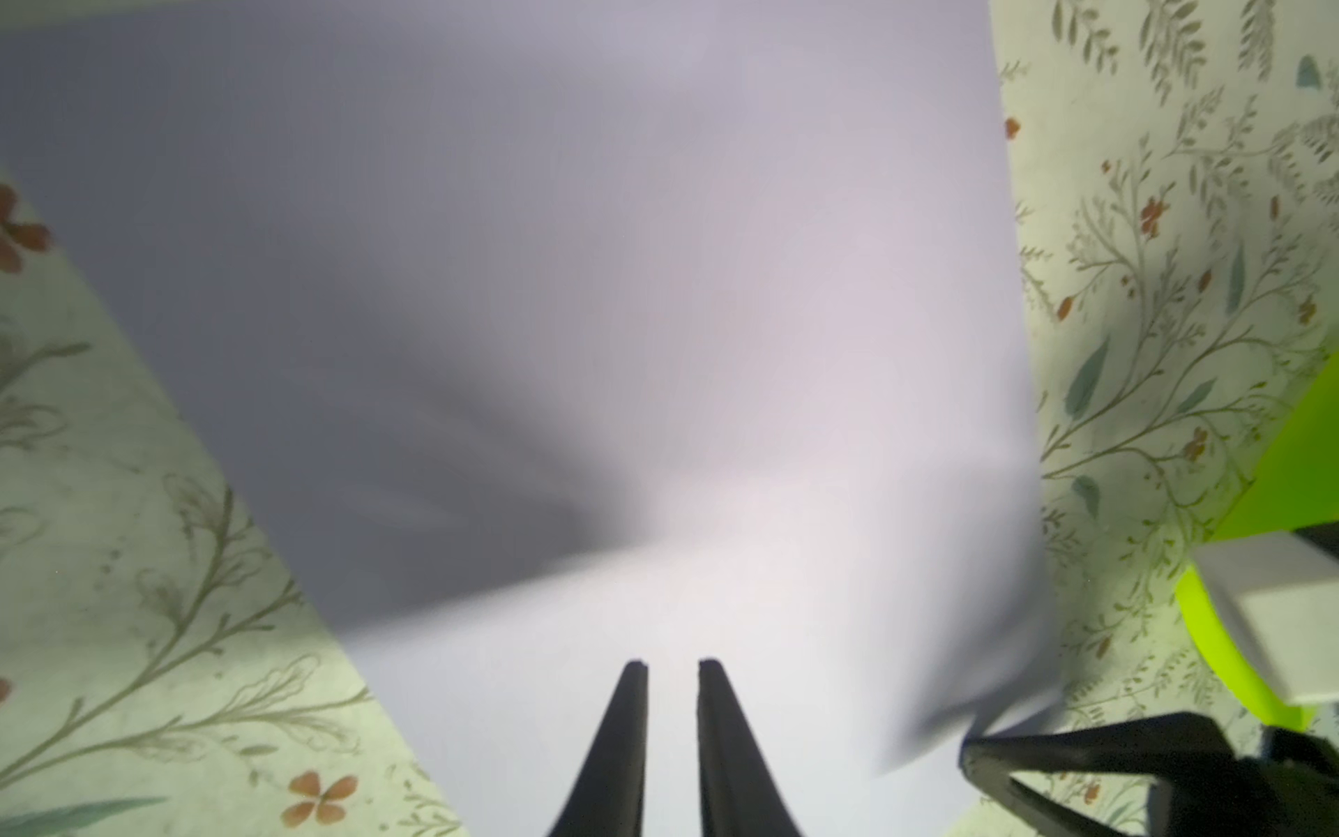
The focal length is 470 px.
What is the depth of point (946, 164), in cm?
13.4
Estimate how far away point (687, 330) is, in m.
0.115
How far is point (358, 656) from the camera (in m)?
0.106
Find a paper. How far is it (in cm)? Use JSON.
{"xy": [546, 283], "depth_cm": 10.3}
